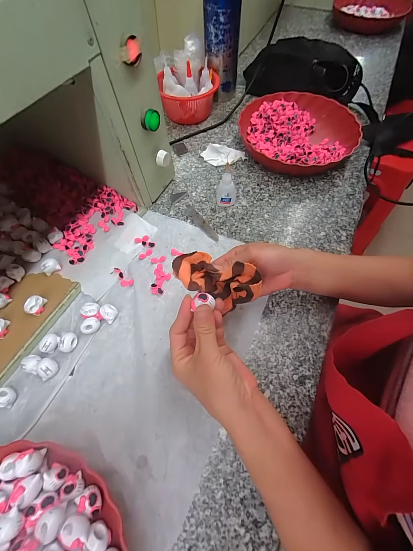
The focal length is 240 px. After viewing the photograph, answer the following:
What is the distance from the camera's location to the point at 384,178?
898mm

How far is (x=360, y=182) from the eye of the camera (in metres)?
0.468

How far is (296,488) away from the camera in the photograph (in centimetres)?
21.6

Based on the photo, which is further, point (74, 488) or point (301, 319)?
point (301, 319)

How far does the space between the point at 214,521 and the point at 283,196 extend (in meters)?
0.482

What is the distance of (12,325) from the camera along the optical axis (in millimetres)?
343

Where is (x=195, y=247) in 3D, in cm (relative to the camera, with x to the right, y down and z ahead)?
(-1.8, -5.1, 41.3)

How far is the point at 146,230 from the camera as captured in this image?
425mm

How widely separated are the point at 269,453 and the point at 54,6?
429mm

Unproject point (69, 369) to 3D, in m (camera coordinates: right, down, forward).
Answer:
(-0.184, 0.126, 0.330)

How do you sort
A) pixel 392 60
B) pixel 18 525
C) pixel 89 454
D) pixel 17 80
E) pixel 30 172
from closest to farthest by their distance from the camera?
pixel 17 80
pixel 18 525
pixel 89 454
pixel 30 172
pixel 392 60

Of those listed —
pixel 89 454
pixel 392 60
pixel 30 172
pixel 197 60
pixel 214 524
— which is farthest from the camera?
pixel 392 60

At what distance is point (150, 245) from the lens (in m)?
0.410

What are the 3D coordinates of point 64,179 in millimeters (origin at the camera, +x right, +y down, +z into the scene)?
(-258, -177, 430)

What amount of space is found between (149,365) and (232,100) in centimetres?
66.6

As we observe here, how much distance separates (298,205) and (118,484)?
48.8 cm

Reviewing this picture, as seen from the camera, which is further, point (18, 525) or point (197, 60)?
point (197, 60)

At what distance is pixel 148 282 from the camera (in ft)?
1.253

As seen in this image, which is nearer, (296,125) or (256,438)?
(256,438)

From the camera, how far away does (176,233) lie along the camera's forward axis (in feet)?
1.398

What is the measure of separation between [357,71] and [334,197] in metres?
0.360

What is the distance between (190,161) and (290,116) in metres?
0.251

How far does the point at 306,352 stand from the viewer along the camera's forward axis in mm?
331
